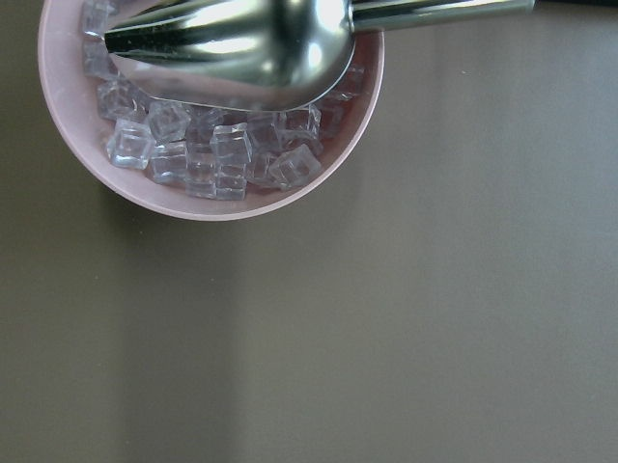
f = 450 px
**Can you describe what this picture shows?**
A shiny metal scoop is held over a round pink bowl of clear cubes on a plain greyish-brown surface.

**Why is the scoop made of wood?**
It isn't wood; it looks like shiny metal.

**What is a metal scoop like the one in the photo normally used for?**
Scooping up loose items

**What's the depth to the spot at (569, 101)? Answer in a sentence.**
It's about 14.2 in away.

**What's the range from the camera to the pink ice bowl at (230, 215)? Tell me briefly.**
10.2 in from the camera.

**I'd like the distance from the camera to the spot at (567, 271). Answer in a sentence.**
The depth is 14.1 in.

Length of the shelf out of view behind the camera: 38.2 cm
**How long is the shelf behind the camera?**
The shelf behind the camera is 38.2 cm long.

